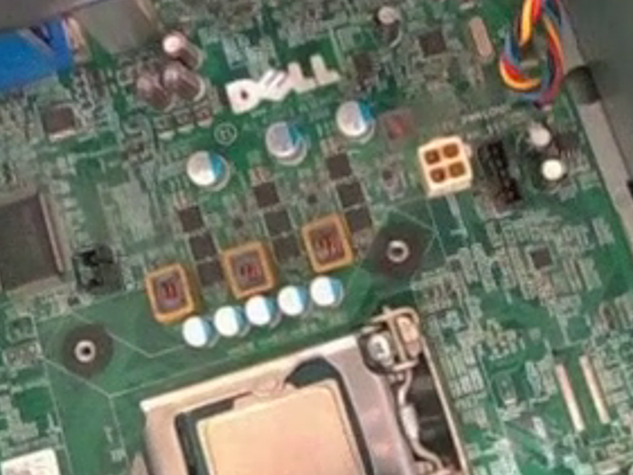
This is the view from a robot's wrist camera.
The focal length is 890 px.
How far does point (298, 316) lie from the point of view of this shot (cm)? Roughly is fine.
Its depth is about 21 cm.
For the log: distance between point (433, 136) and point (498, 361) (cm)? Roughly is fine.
5 cm
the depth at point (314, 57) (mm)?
That's 213 mm.
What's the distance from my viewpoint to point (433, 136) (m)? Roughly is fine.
The camera is 0.21 m from point (433, 136).
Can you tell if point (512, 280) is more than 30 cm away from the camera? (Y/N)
N
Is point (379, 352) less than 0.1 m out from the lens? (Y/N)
N
